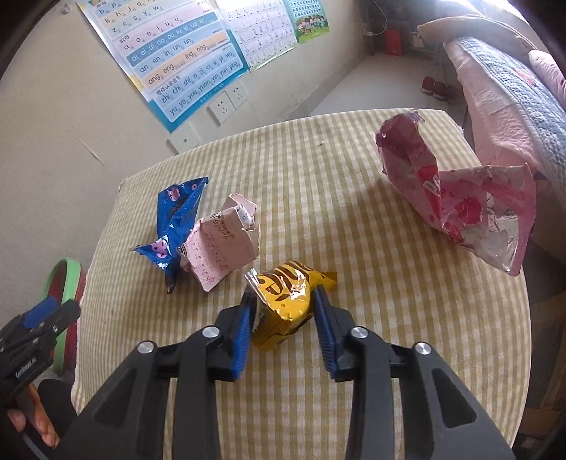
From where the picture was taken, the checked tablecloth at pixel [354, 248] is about 15.0 cm away.
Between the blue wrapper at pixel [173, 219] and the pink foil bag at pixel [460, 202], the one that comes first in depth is the pink foil bag.
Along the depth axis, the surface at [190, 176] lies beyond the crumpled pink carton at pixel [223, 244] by 10.5 cm.
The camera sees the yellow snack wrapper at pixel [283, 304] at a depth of 10.1 cm.
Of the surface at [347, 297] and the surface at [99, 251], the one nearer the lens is the surface at [347, 297].
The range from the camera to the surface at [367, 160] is 18.2 cm.
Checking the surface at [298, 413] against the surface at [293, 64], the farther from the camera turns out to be the surface at [293, 64].
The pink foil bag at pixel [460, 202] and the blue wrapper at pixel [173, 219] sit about 23.4 cm from each other.
